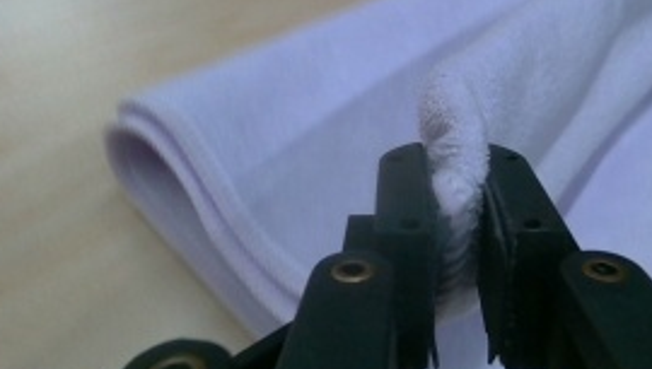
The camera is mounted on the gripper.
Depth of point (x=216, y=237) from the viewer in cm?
About 14.9 centimetres from the camera.

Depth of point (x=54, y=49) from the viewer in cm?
About 22.0 centimetres from the camera.

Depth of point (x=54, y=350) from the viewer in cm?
About 15.3 centimetres from the camera.

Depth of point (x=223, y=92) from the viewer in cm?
About 19.2 centimetres from the camera.

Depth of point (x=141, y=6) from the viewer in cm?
About 24.5 centimetres from the camera.

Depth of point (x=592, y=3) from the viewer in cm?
About 18.8 centimetres from the camera.

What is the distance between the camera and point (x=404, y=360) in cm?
Somewhere near 7.9 centimetres.

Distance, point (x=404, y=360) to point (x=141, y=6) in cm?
21.9 centimetres or so.

